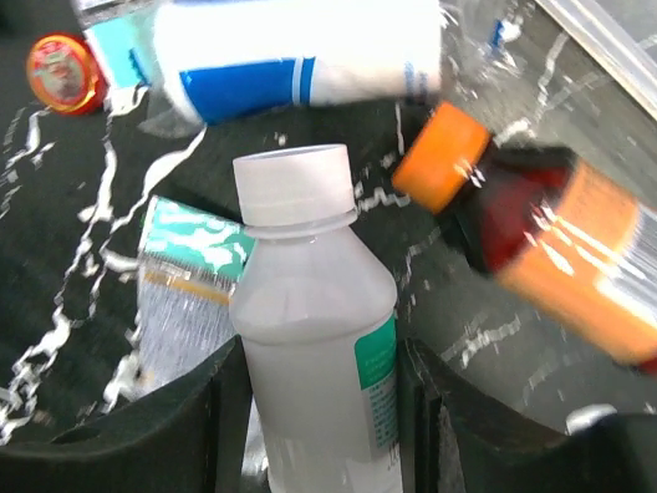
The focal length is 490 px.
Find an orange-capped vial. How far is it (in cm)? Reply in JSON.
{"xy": [540, 223], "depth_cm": 12.8}
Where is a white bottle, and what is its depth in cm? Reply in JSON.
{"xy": [312, 301], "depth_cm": 11.9}
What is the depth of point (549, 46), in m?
0.15
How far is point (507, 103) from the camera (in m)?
0.16
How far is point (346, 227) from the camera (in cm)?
13.0
